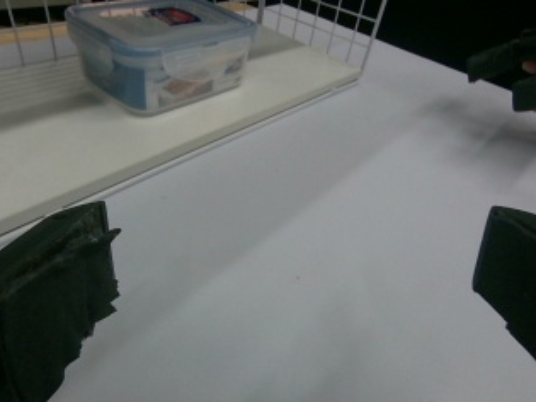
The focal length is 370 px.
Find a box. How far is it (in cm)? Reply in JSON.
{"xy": [162, 46], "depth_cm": 23.3}
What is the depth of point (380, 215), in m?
0.243
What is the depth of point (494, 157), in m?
0.327
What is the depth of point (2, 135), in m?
0.222
